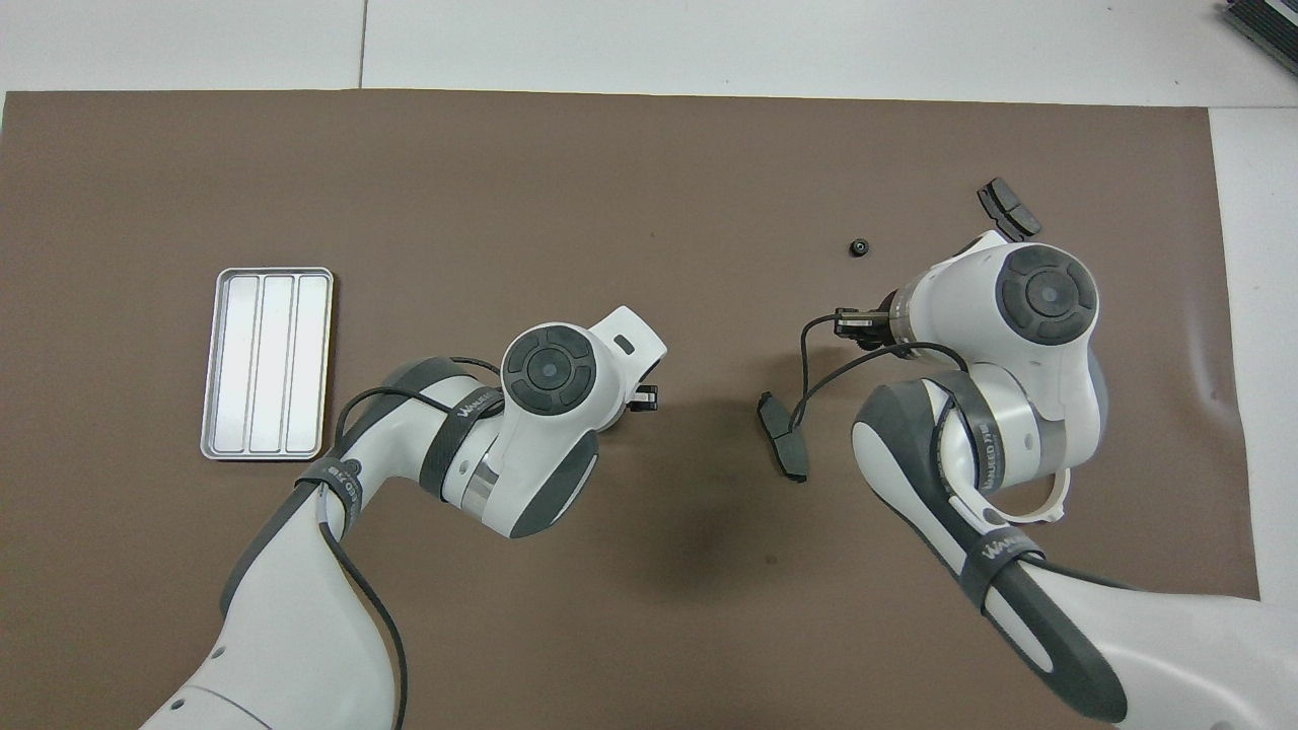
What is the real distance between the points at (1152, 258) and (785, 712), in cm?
74.0
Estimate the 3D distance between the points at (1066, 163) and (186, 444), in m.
1.186
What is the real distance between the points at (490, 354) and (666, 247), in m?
0.264
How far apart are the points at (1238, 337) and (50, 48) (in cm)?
161.7
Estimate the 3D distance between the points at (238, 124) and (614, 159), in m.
0.502
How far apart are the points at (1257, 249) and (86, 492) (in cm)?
151.1
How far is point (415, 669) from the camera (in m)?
0.825
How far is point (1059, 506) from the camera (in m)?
0.847
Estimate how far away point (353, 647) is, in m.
0.399
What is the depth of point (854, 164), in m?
0.922
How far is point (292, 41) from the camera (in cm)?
93.7
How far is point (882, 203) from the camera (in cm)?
91.6
